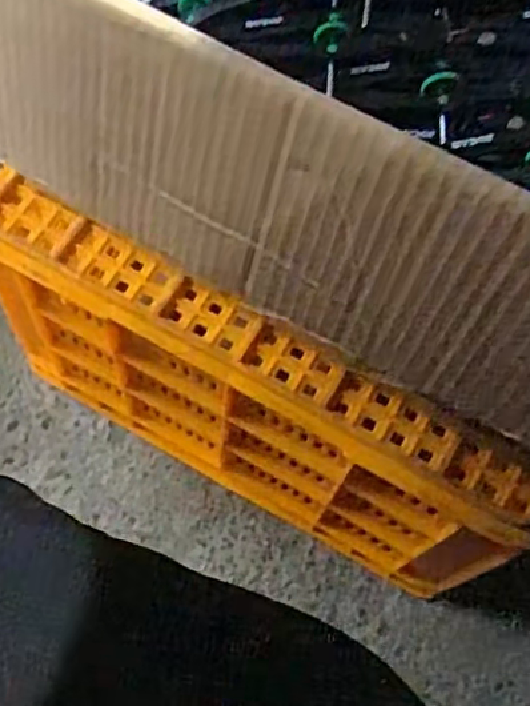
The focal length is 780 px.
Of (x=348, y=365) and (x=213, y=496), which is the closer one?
(x=348, y=365)

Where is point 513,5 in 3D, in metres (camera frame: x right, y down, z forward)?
(0.113, -0.158, 0.392)

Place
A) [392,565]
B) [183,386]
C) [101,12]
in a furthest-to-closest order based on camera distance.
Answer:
[392,565]
[183,386]
[101,12]

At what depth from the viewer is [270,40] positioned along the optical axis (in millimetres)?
388

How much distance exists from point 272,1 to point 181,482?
0.513 metres

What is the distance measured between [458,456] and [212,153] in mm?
285

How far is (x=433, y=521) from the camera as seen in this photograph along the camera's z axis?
1.943ft

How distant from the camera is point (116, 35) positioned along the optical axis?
0.366m

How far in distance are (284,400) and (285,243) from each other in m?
0.187

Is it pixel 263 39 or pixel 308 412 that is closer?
pixel 263 39

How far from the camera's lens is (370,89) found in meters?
0.380

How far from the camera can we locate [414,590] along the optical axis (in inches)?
29.58

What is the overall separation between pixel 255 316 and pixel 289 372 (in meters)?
0.048

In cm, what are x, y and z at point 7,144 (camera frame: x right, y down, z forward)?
(-15.2, -12.1, 45.9)

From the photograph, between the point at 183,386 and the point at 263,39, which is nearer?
the point at 263,39

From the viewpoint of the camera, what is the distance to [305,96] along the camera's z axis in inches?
13.03

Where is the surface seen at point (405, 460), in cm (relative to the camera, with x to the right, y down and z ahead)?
(9.5, 7.4, 53.7)

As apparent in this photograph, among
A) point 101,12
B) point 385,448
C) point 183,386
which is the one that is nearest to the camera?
point 101,12

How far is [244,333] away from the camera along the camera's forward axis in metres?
0.573

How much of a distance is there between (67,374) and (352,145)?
540 mm

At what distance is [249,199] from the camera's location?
37.9 centimetres

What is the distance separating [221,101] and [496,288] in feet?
0.469

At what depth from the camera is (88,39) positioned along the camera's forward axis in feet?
1.258
